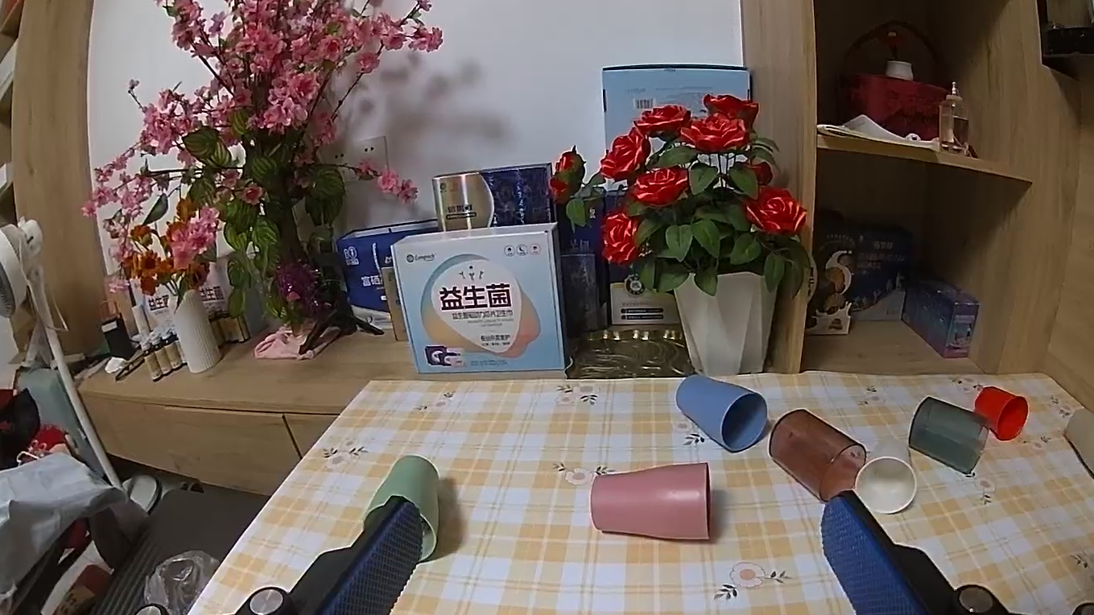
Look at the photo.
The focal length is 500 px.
what is distance of the pink cup at (x=664, y=501) to the camera
A) 41.3 cm B) 20.9 cm
A)

what is distance of the green cup at (x=414, y=479) to the camera
A) 44.1 cm B) 71.8 cm
A)

what is distance of the rose pot at (x=727, y=326) to the camera
A) 43.7 cm B) 70.1 cm
B)

what is distance of the blue cup at (x=741, y=421) to the camera
A) 58.6 cm B) 29.1 cm C) 118.3 cm
A)

What's the actual width across the pink cup at (x=664, y=501)?
A) 12.3 cm B) 6.2 cm C) 8.7 cm D) 17.3 cm
B)

Measure the straight-line distance from the rose pot at (x=727, y=326) to the blue cup at (x=741, y=421).
A) 59.0 cm B) 31.4 cm C) 16.7 cm D) 8.9 cm
C)

